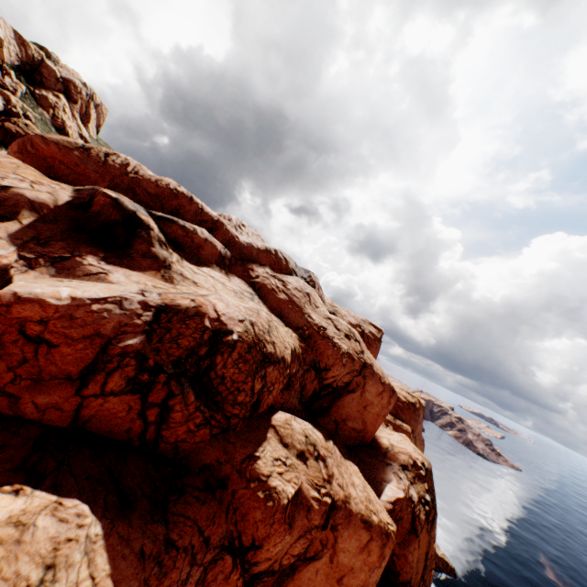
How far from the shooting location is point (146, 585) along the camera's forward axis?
1223 centimetres

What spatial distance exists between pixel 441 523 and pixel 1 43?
123m

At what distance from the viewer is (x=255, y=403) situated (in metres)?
20.7

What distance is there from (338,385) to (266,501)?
15911 mm

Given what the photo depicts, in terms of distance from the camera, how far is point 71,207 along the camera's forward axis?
22891 millimetres

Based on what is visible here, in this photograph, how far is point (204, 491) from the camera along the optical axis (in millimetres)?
16562

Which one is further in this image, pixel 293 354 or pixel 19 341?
pixel 293 354

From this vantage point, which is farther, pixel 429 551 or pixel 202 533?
pixel 429 551

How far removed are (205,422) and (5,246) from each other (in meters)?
15.6

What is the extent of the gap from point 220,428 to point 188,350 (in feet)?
18.4

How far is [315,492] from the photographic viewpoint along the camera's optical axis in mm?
19406

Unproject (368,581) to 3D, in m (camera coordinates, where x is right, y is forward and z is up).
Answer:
(5.34, 20.97, -20.61)

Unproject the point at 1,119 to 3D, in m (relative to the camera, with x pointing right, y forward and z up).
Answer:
(-53.87, 54.12, 32.05)

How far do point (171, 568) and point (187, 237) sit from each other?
22719mm

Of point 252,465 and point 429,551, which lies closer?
point 252,465

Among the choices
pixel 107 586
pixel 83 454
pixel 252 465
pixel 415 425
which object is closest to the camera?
pixel 107 586

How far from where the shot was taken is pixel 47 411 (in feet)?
46.4

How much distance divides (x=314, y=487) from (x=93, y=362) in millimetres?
15683

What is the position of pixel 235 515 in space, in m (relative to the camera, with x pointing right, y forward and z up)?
(-3.30, 16.64, -12.61)

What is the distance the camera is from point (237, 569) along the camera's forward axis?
16078 mm

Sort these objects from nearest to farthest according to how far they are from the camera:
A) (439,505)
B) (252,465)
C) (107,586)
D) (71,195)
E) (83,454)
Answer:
(107,586) → (83,454) → (252,465) → (71,195) → (439,505)

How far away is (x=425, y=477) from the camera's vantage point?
32.8m

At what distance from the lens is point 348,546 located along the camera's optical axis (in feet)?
66.8
